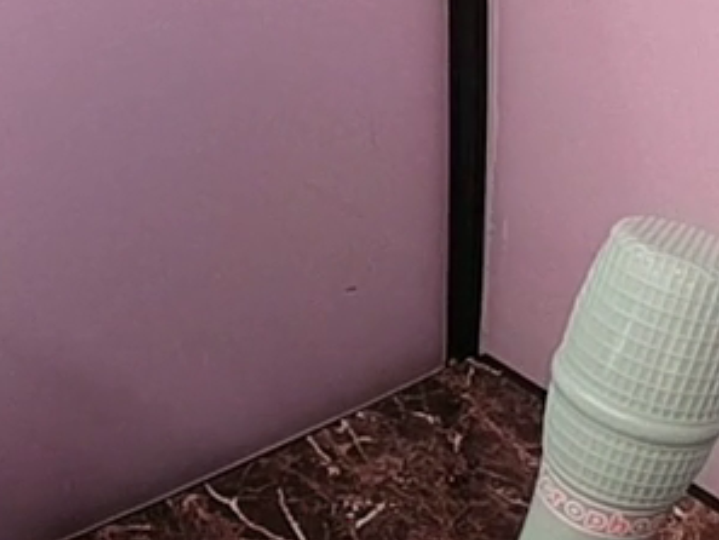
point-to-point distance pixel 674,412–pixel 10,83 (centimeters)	56.1
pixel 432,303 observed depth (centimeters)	97.1
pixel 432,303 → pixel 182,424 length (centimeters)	33.0
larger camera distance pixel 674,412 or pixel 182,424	pixel 182,424
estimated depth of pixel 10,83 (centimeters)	58.6
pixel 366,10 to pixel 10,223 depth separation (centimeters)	14.2
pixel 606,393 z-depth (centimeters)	17.6
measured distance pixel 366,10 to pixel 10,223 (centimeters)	38.2
